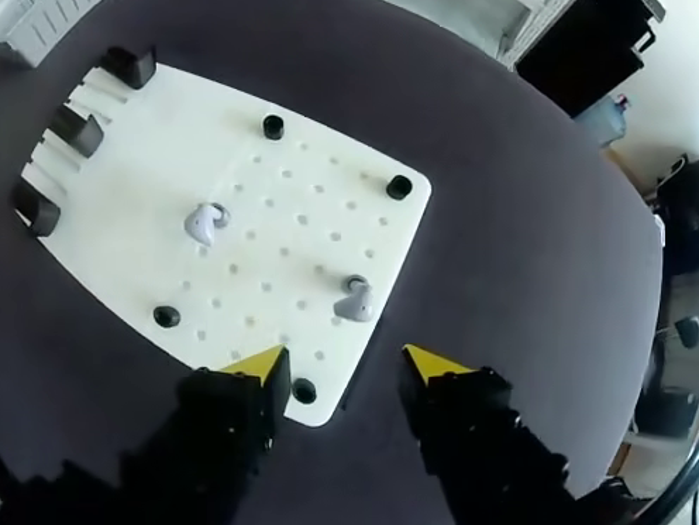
Q: Say how much deeper pixel x=561, y=371 sits than pixel x=207, y=226. [cm]
A: 6.3cm
Q: Pixel x=596, y=202 is how far from the camera in cm?
A: 21.4cm
Q: Farther one, pixel x=286, y=95 or pixel x=223, y=353?
A: pixel x=286, y=95
Q: Is pixel x=595, y=164 out past 10cm from the camera? Return a boolean.
A: true
Q: What depth does the camera see pixel x=345, y=299 at in cm?
A: 12.6cm
Q: Give an estimate of the distance between pixel x=595, y=164 and pixel x=223, y=353. [cm]
A: 36.8cm
